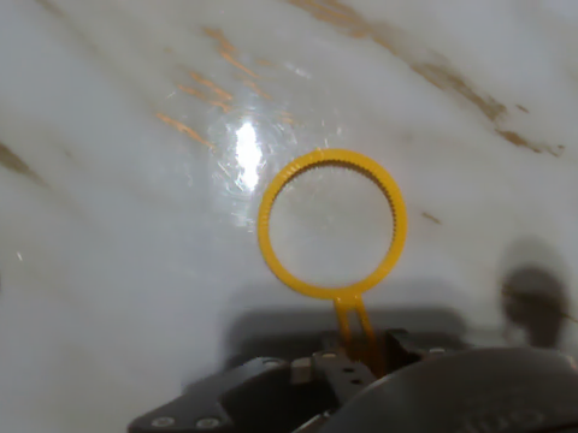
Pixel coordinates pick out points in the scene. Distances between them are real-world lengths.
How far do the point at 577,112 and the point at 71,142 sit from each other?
20.6 cm

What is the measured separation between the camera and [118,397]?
0.697ft

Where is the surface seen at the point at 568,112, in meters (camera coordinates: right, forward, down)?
(0.115, 0.228, -0.043)

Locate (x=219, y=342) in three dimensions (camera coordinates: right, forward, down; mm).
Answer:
(-28, 216, 50)

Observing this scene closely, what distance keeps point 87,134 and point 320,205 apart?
3.85 inches

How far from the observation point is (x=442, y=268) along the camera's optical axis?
22.3 cm

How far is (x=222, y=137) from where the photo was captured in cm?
21.9

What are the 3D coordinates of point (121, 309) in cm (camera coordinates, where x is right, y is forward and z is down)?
(-6.7, 21.4, 3.7)

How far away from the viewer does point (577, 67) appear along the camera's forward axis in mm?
229

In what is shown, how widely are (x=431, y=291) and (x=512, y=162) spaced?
6.2 centimetres

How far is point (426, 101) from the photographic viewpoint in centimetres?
22.5

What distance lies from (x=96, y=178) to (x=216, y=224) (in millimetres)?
51

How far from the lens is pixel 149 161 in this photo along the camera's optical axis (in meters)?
0.22

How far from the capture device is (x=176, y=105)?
0.716 feet

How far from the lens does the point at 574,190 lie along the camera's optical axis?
0.23 m

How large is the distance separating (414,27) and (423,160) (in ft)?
0.18

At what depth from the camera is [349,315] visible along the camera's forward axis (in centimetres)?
21.9

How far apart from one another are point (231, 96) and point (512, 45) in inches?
4.60
